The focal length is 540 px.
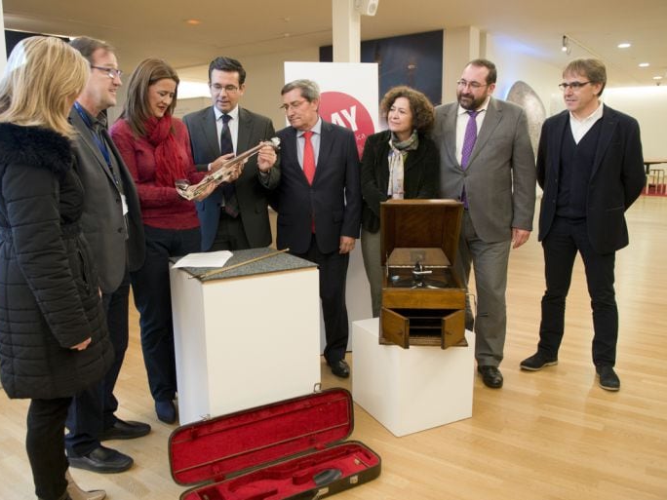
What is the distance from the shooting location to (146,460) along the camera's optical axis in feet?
7.52

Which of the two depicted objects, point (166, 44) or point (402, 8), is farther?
point (166, 44)

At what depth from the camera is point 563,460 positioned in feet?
7.53

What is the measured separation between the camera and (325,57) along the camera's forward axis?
10.2m

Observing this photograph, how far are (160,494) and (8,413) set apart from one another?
1187 mm

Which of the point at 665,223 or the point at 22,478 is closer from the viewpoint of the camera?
the point at 22,478

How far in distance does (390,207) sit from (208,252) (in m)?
0.87

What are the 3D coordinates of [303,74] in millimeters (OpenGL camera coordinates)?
(-197, 1159, -3568)

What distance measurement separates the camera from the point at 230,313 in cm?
208

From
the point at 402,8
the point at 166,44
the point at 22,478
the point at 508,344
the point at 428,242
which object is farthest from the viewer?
the point at 166,44

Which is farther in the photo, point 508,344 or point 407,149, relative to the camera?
point 508,344

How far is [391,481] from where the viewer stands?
214 centimetres

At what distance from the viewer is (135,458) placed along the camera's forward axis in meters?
2.31

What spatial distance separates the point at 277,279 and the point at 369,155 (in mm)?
1134

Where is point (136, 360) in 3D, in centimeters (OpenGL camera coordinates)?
(-127, -71, -343)

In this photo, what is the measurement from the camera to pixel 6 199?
4.80ft

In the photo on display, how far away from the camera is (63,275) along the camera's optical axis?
5.04 feet

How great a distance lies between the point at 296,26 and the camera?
8338mm

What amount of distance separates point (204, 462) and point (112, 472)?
0.43 metres

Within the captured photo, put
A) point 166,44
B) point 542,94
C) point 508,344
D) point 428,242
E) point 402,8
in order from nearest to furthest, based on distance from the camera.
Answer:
point 428,242 < point 508,344 < point 402,8 < point 166,44 < point 542,94

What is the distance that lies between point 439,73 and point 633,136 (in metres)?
6.41

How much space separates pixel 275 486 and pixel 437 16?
735 cm

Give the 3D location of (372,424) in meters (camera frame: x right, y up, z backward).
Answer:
(0.18, -0.83, -2.58)
